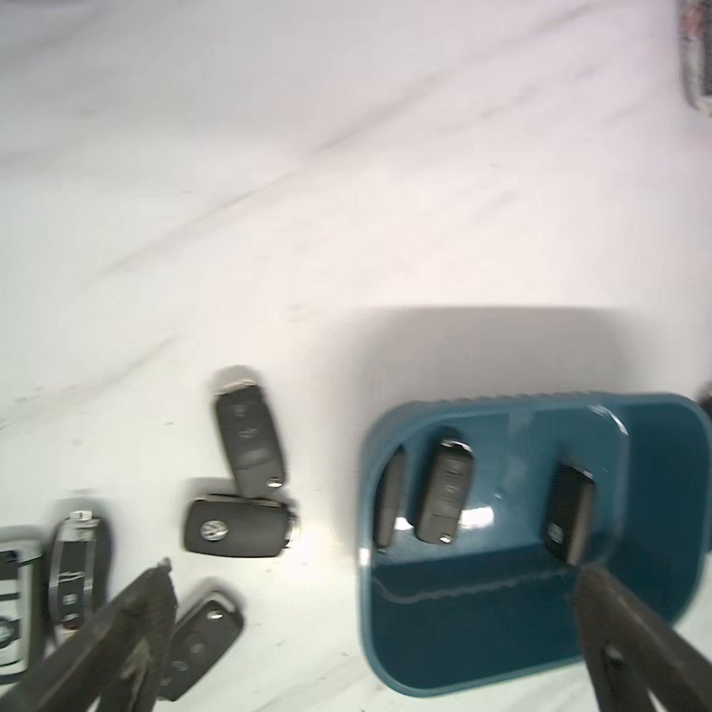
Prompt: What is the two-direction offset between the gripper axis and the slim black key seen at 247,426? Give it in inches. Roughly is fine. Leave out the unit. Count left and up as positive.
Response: 3, -2

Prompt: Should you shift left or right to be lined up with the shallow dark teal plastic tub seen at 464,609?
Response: right

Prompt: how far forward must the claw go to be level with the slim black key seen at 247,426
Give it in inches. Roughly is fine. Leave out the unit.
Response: 5

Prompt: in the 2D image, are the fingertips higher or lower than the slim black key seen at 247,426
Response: lower

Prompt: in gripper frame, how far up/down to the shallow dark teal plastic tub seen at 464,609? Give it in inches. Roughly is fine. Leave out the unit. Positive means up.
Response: -7

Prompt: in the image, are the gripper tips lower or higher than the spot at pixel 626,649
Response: higher

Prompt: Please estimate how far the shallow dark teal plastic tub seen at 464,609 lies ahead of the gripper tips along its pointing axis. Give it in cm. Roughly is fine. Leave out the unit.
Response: 11

